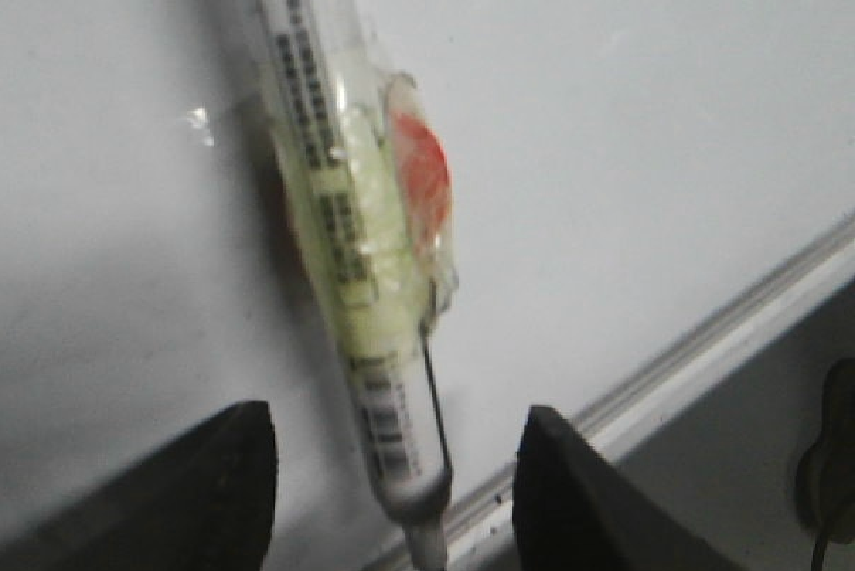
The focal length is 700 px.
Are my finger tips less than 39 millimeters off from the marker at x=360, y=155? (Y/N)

N.

